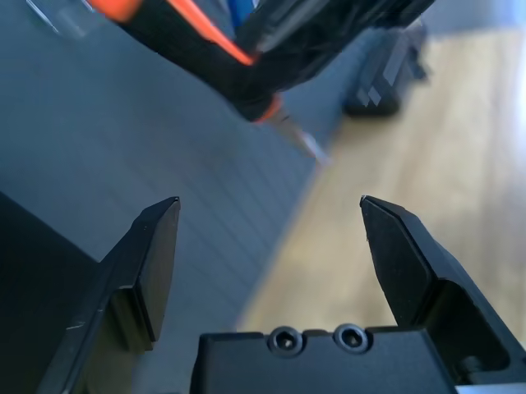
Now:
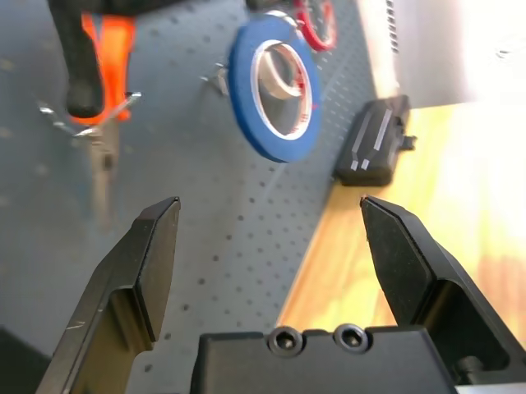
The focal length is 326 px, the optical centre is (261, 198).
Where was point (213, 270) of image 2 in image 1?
[215, 194]
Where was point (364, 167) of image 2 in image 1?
[375, 104]
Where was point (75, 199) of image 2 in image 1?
[71, 106]
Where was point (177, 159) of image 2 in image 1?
[176, 76]
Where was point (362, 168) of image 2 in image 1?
[373, 104]
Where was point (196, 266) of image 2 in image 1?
[198, 188]
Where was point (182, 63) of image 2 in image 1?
out of view
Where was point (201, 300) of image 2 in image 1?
[204, 221]
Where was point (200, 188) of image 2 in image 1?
[200, 109]
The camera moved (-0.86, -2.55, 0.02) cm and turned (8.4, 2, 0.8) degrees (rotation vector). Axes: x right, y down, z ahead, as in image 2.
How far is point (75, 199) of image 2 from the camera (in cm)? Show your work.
In image 1: (71, 106)
Lens distortion: small
Without the rotation = (71, 106) rotated by (-8.4, -2, -0.8) degrees = (60, 157)
Shift in y = 157 - 199 = -42 px
Pixels from centre = 157 - 198 = -41 px
Depth = (focal length * move down - pixels from centre * move ahead) / shift = (326 * (-2.55) - (-41) * 0.02) / (-42) = (-831.3 - (-0.82)) / (-42) = -830.48 / (-42) = 19.8 cm
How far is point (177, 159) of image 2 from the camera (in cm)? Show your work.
In image 1: (176, 76)
Lens distortion: small
Without the rotation = (176, 76) rotated by (-8.4, -2, -0.8) degrees = (166, 128)
Shift in y = 128 - 159 = -31 px
Pixels from centre = 128 - 198 = -70 px
Depth = (focal length * move down - pixels from centre * move ahead) / shift = (326 * (-2.55) - (-70) * 0.02) / (-31) = (-831.3 - (-1.4)) / (-31) = -829.9 / (-31) = 26.8 cm
